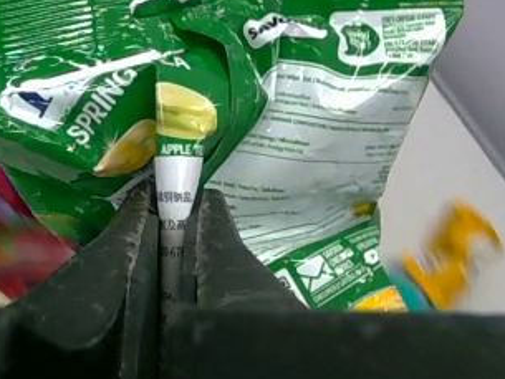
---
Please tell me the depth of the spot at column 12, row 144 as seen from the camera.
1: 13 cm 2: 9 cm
1

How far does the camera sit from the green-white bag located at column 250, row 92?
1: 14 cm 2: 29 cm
1

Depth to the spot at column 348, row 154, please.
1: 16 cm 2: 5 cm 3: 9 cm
1

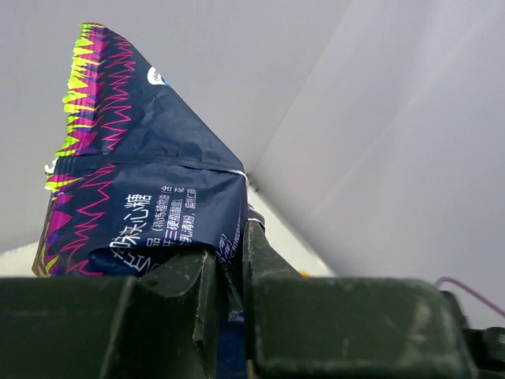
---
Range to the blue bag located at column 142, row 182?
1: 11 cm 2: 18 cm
1

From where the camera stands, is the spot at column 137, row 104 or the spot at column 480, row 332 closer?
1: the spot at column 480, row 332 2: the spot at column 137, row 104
2

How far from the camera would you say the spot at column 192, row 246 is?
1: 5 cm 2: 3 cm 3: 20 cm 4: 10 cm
4

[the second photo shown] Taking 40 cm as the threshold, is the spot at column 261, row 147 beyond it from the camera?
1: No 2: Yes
2

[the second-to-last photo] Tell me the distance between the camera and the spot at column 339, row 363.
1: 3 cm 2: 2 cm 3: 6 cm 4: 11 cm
1

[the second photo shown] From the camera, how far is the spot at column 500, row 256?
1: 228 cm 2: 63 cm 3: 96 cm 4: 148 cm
2

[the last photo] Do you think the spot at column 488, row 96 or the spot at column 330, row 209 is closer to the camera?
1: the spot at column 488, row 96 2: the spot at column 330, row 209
1

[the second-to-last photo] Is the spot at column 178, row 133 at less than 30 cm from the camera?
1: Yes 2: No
1

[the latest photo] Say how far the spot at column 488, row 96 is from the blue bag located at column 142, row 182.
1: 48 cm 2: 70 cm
2

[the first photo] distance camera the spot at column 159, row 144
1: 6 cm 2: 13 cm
2

